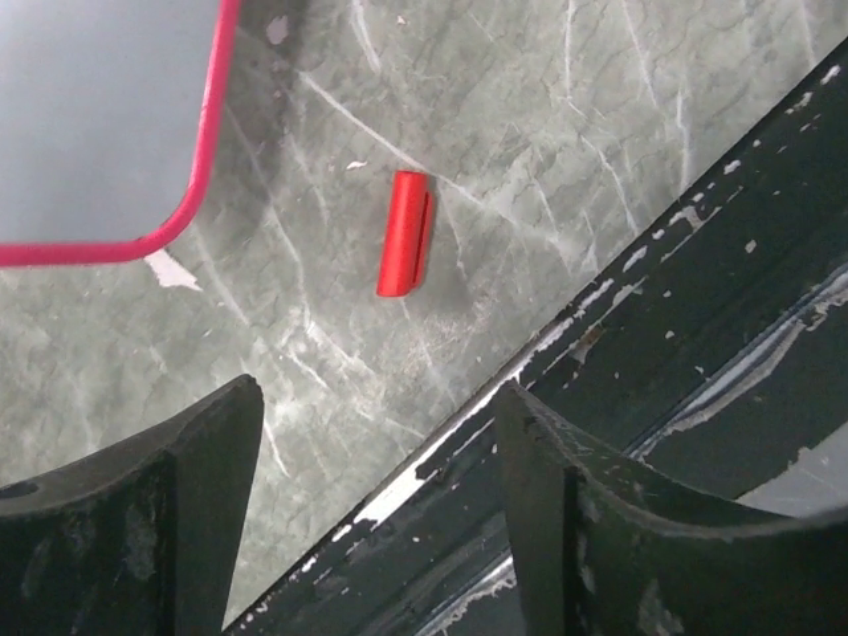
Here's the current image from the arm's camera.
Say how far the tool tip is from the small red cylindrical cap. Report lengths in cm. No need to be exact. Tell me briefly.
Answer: Roughly 6 cm.
